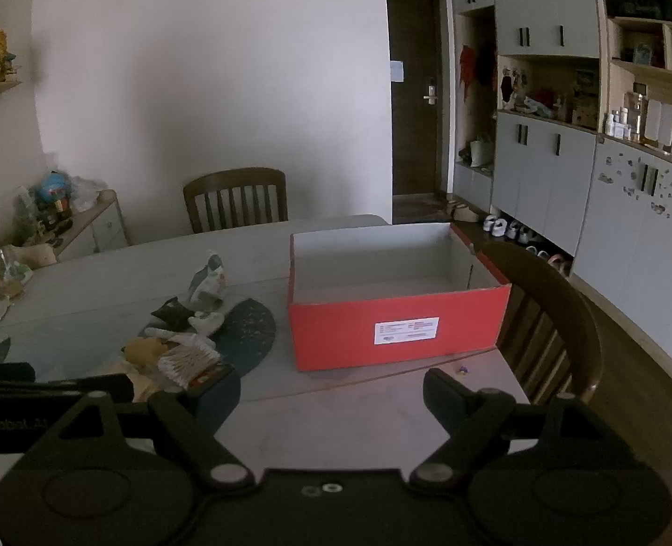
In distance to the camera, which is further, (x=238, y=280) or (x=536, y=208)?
(x=536, y=208)

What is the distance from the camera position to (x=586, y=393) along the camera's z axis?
384mm

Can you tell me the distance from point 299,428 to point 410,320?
18.1 cm

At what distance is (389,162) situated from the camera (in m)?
1.518

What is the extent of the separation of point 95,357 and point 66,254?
781 millimetres

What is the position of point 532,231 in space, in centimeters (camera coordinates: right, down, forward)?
(134.9, -30.8, 214.6)

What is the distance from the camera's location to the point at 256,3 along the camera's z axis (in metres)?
1.047

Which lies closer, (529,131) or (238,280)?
(238,280)

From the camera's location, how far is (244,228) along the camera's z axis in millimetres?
855

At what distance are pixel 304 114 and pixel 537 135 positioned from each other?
148.2 centimetres

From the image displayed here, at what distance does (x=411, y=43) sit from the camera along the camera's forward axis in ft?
7.986

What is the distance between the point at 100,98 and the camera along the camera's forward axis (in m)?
0.967

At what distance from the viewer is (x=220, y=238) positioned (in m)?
0.810

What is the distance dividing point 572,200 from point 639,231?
0.496 m

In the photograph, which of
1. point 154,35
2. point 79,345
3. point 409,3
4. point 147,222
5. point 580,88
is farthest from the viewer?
point 409,3

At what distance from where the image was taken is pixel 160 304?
58.4 cm

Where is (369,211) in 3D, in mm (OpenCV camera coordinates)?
(153, -286, 1602)

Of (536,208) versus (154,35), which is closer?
(154,35)

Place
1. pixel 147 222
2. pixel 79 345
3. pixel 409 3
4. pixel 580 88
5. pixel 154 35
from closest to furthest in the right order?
pixel 79 345 → pixel 154 35 → pixel 147 222 → pixel 580 88 → pixel 409 3

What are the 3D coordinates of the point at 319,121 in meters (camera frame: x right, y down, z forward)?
(-0.068, -0.634, 1.370)

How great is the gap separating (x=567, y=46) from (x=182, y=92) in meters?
1.975

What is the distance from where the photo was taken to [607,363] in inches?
49.22

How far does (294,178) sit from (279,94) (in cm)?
36.5
